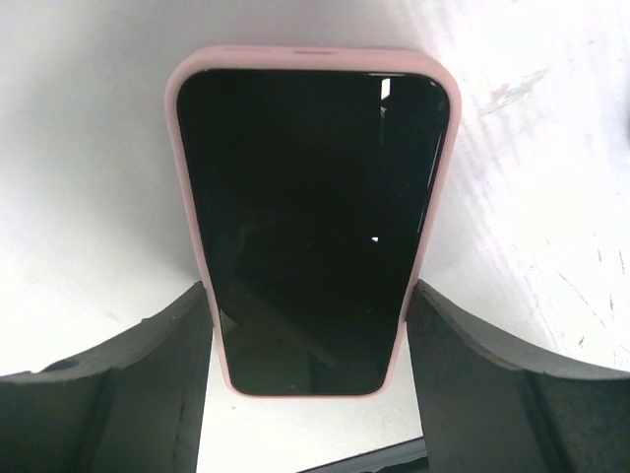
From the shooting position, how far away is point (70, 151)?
122 mm

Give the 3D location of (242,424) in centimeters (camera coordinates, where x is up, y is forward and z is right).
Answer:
(-10.4, 21.9, -4.2)

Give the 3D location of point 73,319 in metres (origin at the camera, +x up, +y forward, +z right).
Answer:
(-0.035, 0.169, -0.108)

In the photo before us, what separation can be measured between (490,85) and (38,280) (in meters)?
0.180

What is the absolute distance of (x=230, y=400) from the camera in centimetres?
20.4

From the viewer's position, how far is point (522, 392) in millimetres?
63

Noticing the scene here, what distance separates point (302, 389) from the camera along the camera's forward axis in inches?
6.64

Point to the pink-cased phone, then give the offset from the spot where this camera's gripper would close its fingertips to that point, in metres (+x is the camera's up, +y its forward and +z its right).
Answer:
[310, 227], offset (0.022, -0.033, 0.000)

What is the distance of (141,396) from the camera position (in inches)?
3.16

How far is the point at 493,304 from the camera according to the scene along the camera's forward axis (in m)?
0.157

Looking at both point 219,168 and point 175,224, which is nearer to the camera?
point 219,168

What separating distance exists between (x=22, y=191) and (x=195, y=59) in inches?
3.45

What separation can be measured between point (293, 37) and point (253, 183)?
1.58 inches

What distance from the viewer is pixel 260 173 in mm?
106

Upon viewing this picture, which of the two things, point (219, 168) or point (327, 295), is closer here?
point (219, 168)

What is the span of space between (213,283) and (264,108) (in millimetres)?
62

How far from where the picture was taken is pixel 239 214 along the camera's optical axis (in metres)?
0.114

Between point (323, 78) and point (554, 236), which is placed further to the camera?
point (554, 236)
